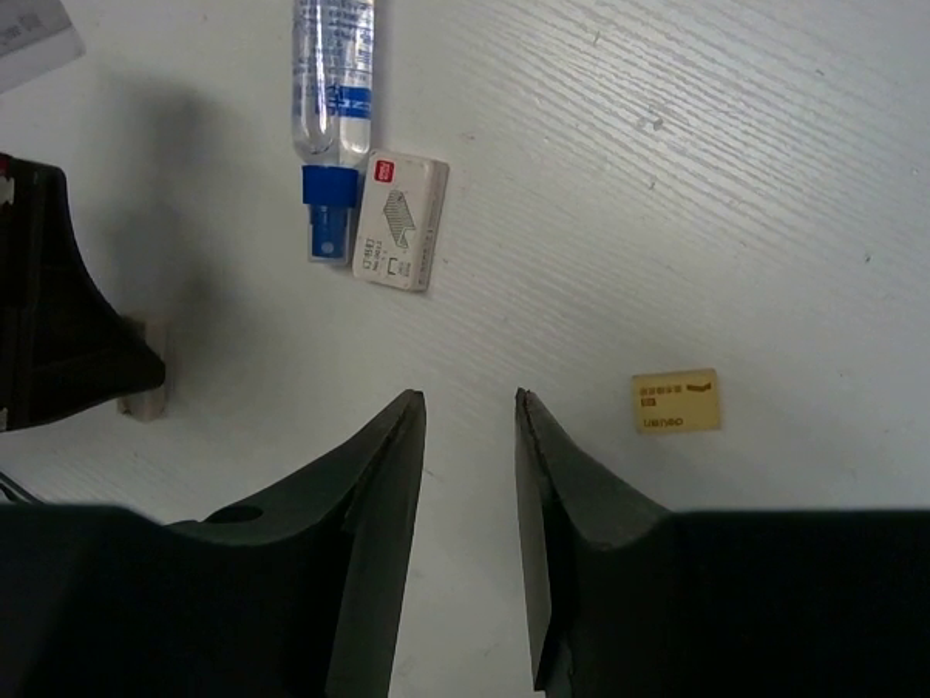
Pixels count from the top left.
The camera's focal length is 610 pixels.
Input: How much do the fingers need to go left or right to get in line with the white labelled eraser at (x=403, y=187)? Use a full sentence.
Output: The lateral shift required before the jaws line up with the white labelled eraser at (x=403, y=187) is 0.032 metres to the left.
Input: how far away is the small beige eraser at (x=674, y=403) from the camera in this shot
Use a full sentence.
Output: Measured from the camera, the small beige eraser at (x=674, y=403) is 0.235 metres away.
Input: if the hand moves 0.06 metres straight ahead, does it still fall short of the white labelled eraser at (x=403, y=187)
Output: Yes
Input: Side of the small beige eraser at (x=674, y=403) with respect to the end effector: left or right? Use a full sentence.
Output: The small beige eraser at (x=674, y=403) is positioned to the gripper's right.
